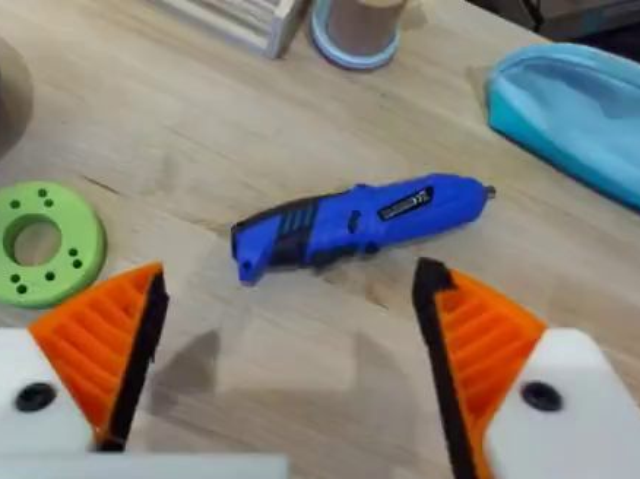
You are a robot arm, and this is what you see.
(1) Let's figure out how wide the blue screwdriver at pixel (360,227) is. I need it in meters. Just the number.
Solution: 0.05
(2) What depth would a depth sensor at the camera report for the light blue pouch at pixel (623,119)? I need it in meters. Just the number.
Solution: 0.42
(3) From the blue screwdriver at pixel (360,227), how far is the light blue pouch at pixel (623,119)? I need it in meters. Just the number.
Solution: 0.24
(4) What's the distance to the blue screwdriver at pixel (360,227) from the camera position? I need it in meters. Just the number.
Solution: 0.38
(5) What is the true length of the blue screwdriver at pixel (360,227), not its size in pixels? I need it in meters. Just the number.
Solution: 0.21
